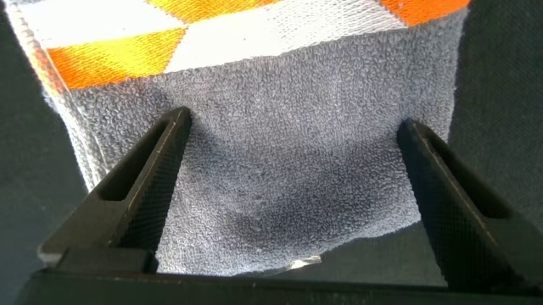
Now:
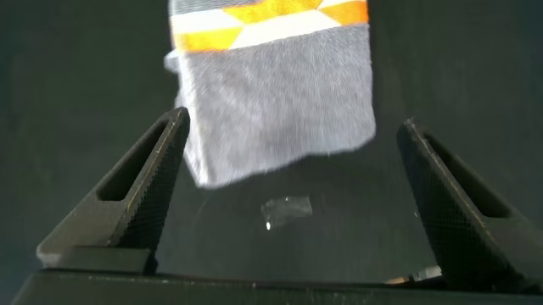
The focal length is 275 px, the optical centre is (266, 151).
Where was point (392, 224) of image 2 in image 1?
[431, 276]
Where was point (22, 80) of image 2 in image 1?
out of view
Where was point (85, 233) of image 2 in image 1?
on the gripper
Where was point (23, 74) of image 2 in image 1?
out of view
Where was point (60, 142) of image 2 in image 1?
out of view
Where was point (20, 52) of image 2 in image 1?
out of view
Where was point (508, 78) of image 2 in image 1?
out of view
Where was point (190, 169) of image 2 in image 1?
hidden
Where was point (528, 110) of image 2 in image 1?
out of view
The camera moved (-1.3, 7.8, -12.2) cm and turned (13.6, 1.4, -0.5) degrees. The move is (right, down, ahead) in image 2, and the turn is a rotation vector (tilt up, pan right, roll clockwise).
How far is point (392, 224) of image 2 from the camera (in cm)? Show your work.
In image 1: (431, 276)
Lens distortion: small
Without the rotation = (431, 276) rotated by (-13.6, -1.4, 0.5) degrees = (445, 365)
Shift in y = 365 - 224 = 141 px
Pixels from centre = 365 - 151 = 214 px
Depth = (focal length * move down - pixels from centre * move ahead) / shift = (275 * 7.8 - 214 * (-12.2)) / 141 = (2145 - (-2610.8)) / 141 = 4755.8 / 141 = 33.7 cm
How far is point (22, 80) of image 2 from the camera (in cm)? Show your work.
In image 1: out of view, so can't triangulate
Depth by eye: about 30.8 cm
